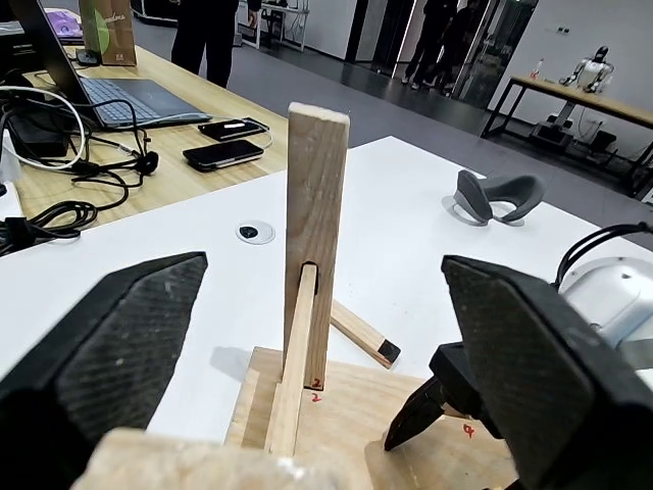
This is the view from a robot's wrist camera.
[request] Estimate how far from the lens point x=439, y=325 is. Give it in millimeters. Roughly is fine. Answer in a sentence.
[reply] The distance between the lens and point x=439, y=325 is 390 mm.
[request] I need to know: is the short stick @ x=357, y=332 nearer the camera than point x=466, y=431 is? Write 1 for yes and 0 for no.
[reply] 0
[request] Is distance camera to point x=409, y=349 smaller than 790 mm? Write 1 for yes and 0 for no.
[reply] 1
